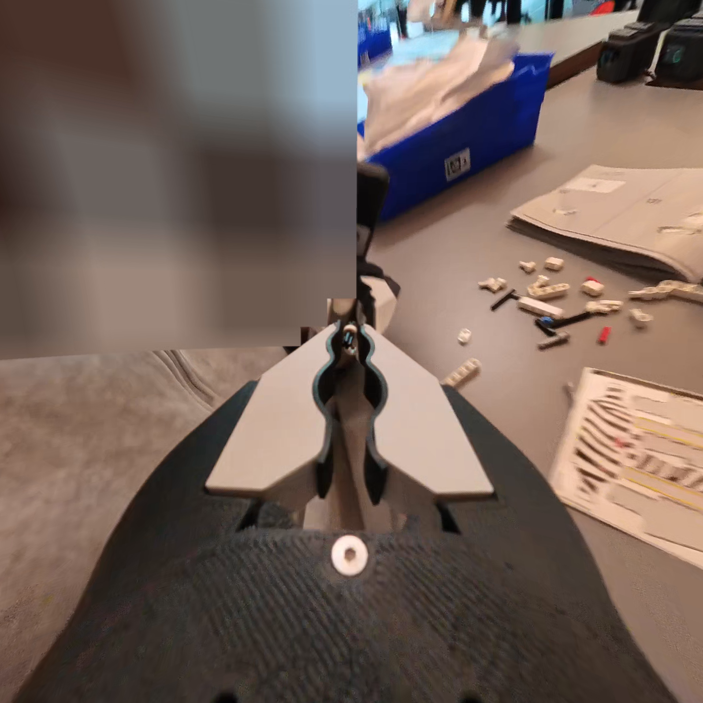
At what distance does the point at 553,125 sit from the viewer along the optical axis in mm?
476

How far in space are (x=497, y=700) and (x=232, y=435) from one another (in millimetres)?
67

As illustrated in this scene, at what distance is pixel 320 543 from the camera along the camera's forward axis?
0.168ft

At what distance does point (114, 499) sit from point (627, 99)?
76.3 centimetres

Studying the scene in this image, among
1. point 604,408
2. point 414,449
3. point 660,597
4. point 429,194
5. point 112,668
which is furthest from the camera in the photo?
point 429,194

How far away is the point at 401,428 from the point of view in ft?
0.257

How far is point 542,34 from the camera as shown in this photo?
701mm

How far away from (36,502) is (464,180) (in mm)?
581

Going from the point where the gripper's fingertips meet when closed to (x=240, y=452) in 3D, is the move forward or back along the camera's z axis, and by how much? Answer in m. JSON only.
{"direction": "back", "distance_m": 0.081}

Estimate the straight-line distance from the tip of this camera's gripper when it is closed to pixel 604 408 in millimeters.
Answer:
191

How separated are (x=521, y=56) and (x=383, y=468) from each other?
0.616 m

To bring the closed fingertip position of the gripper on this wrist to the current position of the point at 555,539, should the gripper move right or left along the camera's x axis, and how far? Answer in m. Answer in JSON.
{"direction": "right", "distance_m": 0.039}

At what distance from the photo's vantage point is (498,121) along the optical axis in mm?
421

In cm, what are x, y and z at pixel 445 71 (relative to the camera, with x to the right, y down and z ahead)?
(13.0, -38.8, 40.9)

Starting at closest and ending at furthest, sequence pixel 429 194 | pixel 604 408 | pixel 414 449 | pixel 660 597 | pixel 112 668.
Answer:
1. pixel 112 668
2. pixel 414 449
3. pixel 660 597
4. pixel 604 408
5. pixel 429 194

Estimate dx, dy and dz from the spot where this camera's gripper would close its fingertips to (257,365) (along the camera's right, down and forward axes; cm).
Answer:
(-9.0, 2.8, 12.9)

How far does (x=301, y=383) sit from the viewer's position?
0.094 m

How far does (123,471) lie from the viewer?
0.534ft

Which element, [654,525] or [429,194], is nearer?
[654,525]

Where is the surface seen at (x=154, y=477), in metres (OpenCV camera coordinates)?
(-0.044, 0.028, 0.066)

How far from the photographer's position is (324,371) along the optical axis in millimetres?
100

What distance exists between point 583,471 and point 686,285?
0.179 meters

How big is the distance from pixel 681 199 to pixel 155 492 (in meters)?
0.436

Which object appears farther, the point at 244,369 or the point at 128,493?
the point at 244,369

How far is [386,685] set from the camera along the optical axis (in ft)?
0.123

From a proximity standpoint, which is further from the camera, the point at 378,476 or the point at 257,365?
the point at 257,365

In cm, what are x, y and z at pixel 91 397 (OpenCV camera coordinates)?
(-14.6, 2.6, 16.6)
